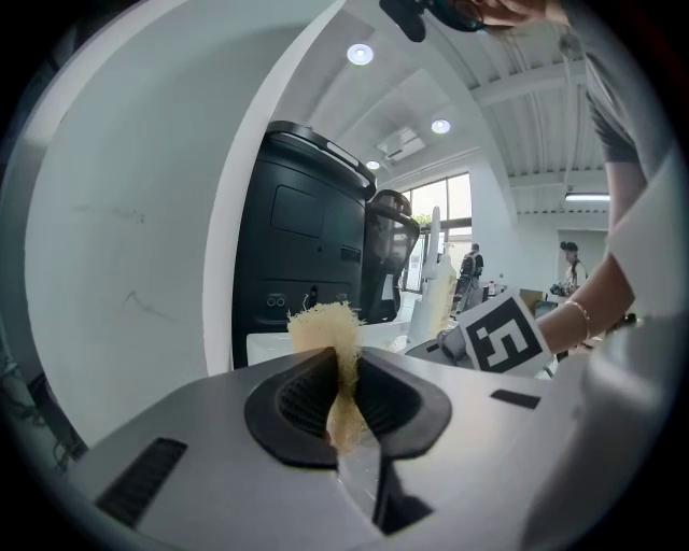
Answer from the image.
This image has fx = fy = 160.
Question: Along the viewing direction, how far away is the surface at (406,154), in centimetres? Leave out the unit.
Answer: 430.4

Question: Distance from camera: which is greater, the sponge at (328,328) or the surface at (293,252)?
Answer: surface at (293,252)

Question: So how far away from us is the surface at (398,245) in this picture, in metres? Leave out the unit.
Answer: 0.917

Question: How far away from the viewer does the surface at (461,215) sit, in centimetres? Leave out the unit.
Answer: 379.9

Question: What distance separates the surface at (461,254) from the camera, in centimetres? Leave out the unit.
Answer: 388.8

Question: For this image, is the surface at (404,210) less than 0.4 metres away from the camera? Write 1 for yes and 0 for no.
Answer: 0

